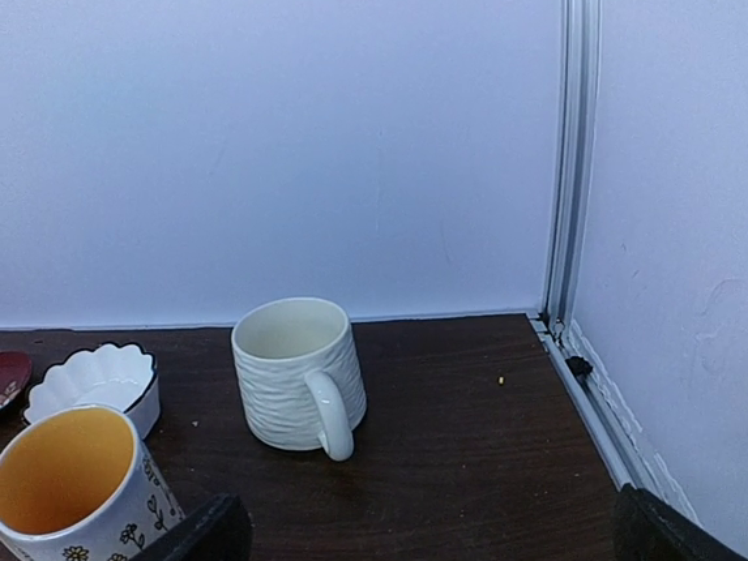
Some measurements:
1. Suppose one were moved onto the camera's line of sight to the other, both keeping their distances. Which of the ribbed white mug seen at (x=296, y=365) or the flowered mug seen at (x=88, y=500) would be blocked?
The ribbed white mug
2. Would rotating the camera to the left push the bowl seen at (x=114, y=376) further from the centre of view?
No
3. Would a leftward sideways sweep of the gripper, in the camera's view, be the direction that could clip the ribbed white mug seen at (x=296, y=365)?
Yes
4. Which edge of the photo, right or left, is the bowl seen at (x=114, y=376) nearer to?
Left
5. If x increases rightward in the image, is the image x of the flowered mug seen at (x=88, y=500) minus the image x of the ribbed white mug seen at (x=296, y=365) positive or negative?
Negative
